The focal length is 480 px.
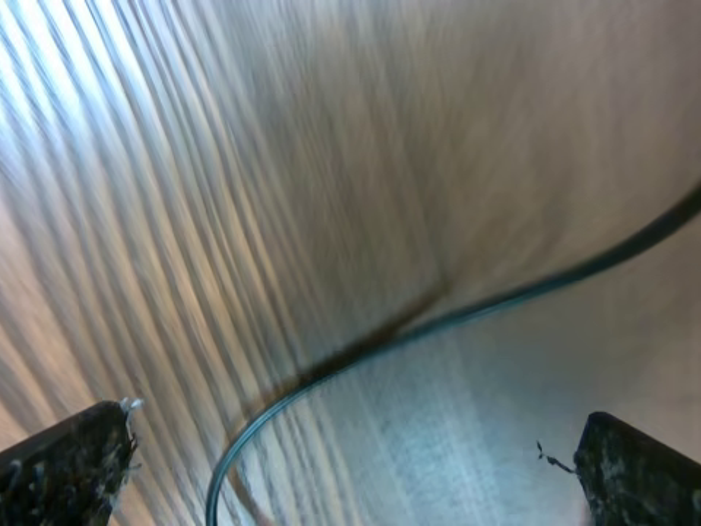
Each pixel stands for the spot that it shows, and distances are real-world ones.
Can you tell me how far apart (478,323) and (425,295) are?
0.018 meters

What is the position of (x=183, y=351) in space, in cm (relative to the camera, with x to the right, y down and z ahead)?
(-5.0, 2.6, 14.1)

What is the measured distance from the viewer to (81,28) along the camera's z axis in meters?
0.107

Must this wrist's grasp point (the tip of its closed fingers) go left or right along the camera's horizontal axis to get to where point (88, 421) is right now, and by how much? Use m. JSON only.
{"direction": "left", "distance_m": 0.047}

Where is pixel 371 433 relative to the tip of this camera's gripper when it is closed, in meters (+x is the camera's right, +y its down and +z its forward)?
(0.006, 0.021, 0.057)

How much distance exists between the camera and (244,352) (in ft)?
0.463

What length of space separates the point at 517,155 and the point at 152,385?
0.124 metres

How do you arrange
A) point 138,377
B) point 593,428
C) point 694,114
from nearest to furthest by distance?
point 593,428
point 694,114
point 138,377

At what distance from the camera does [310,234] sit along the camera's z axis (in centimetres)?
12.6

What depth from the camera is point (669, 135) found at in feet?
0.373

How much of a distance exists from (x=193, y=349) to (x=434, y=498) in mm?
97

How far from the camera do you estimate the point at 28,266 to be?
0.431 ft

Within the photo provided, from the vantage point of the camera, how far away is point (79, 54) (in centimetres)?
10.9

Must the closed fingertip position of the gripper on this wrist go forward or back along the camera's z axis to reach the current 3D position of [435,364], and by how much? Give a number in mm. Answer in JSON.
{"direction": "forward", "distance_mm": 46}

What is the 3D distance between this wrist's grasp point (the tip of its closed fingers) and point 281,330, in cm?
5.0

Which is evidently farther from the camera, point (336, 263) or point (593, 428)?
point (336, 263)

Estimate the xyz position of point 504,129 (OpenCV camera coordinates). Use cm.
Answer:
(3.7, -3.2, 11.4)

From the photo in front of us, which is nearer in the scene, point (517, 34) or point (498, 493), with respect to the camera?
point (517, 34)

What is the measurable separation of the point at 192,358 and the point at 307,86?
85 mm

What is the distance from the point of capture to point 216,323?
0.450 ft

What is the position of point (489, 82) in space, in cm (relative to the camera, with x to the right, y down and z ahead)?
(3.3, -4.2, 11.0)

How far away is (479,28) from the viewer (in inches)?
4.16

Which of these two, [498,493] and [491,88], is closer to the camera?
[491,88]

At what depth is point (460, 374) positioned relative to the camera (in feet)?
0.468

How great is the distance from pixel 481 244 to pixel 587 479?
0.060 metres

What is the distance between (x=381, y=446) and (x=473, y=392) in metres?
0.036

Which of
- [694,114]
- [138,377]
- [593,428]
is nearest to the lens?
[593,428]
